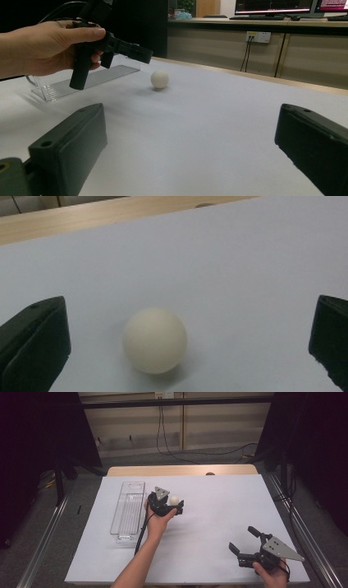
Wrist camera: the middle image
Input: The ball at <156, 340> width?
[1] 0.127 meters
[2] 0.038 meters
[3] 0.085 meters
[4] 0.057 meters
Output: 2
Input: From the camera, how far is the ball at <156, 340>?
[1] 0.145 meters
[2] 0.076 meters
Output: 1
